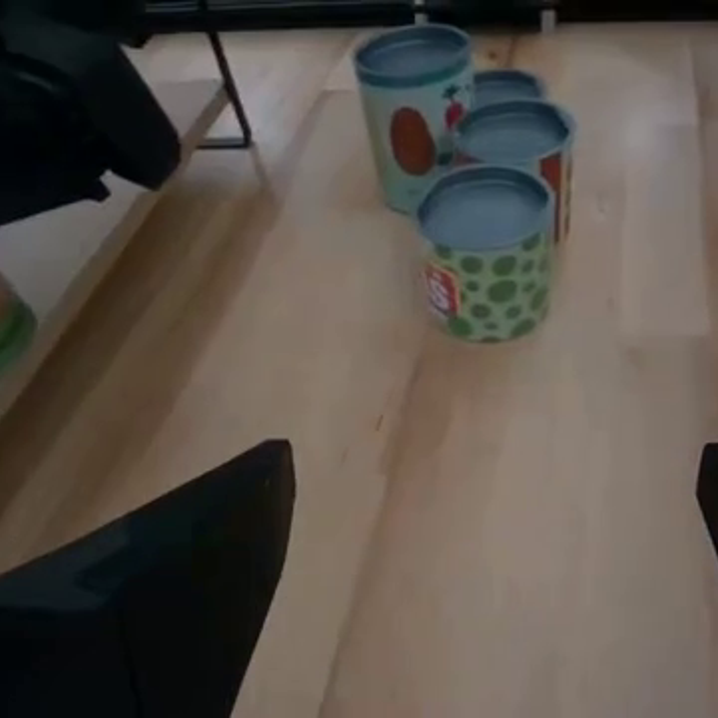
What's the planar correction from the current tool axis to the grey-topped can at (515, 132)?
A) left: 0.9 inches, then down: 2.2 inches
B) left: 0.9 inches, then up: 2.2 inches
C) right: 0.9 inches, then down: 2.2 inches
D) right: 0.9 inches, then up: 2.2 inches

D

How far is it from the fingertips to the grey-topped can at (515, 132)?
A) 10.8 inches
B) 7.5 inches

A

